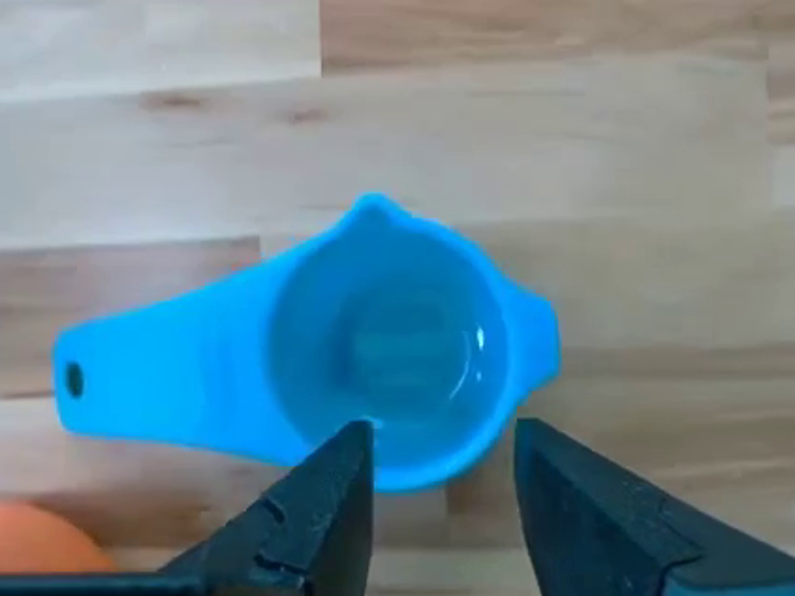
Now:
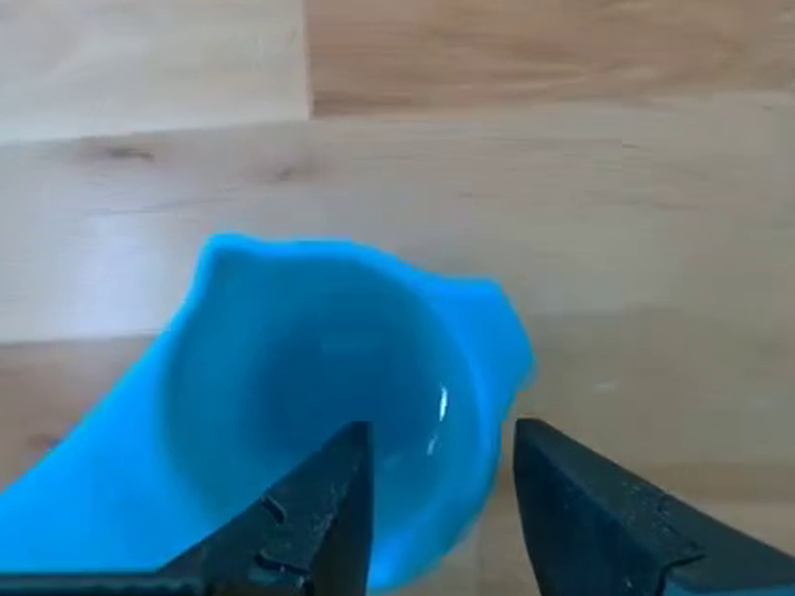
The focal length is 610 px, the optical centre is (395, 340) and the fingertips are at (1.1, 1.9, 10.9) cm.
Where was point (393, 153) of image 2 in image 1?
[385, 101]
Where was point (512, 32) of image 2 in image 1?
[479, 10]
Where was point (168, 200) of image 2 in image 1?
[211, 139]
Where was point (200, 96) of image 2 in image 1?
[237, 59]
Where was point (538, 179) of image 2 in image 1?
[498, 121]
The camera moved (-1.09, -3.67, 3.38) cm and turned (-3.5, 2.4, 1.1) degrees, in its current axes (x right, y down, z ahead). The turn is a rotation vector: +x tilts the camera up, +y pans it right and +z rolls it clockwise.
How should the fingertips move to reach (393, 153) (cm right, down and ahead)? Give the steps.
Same point in image 1: (385, 101)
Lens distortion: small
Without the rotation = (385, 101) rotated by (3.5, -2.4, -1.1) degrees = (354, 57)
Disparity in y = 57 − 153 = -96 px
Pixels from centre = 57 − 340 = -283 px
Depth = (focal length × move down − pixels from centre × move ahead) ÷ disparity = (610 × (-3.67) − (-283) × 3.38) ÷ (-96) = (-2238.7 − (-956.54)) ÷ (-96) = -1282.16 ÷ (-96) = 13.4 cm
Right of the camera = (x − centre x) × depth ÷ focal length = (393 − 395) × 13.4 ÷ 610 = 0.0 cm
Down from the camera = (y − centre y) × depth ÷ focal length = (153 − 340) × 13.4 ÷ 610 = -4.1 cm
Offset = (right, down, depth) − fingertips = (0.0, -4.1, 13.4) − (1.1, 1.9, 10.9) = (-1.1, -6.0, 2.5) cm
If I closed now, would that point be between the fingertips? no
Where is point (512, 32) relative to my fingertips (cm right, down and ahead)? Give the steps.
Same point in image 1: (479, 10)
Lens distortion: small
Without the rotation = (479, 10) rotated by (3.5, -2.4, -1.1) degrees = (449, -40)
Disparity in y = -40 − 32 = -72 px
Pixels from centre = -40 − 340 = -380 px
Depth = (focal length × move down − pixels from centre × move ahead) ÷ disparity = (610 × (-3.67) − (-380) × 3.38) ÷ (-72) = (-2238.7 − (-1284.4)) ÷ (-72) = -954.3 ÷ (-72) = 13.3 cm
Right of the camera = (x − centre x) × depth ÷ focal length = (512 − 395) × 13.3 ÷ 610 = 2.6 cm
Down from the camera = (y − centre y) × depth ÷ focal length = (32 − 340) × 13.3 ÷ 610 = -6.7 cm
Offset = (right, down, depth) − fingertips = (2.6, -6.7, 13.3) − (1.1, 1.9, 10.9) = (1.5, -8.6, 2.4) cm
If I closed now, would that point be between the fingertips? no
